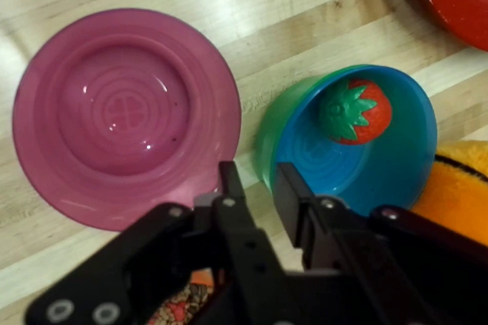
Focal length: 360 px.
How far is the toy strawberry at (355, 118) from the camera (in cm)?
22.2
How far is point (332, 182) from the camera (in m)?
0.277
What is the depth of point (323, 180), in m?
0.275
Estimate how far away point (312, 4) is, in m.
0.247
